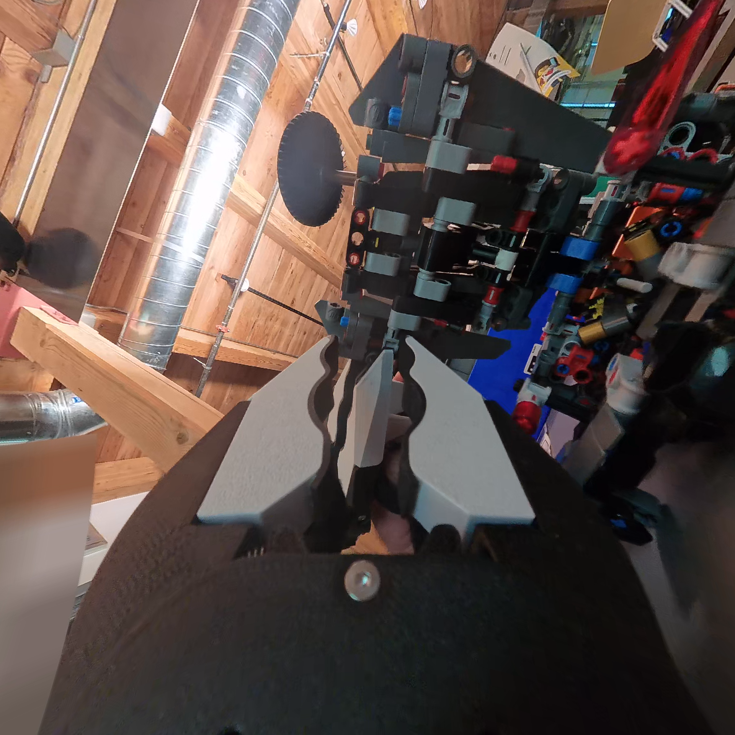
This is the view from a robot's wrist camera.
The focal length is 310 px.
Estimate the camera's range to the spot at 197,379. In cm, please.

The spot at 197,379 sits about 297.0 cm away.

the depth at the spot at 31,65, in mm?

The depth is 1535 mm.

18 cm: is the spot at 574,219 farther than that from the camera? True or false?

false

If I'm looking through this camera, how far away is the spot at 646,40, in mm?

Close to 1372 mm.

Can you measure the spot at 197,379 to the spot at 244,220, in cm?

Best guess: 155.0 cm.

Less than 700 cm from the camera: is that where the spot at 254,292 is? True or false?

true

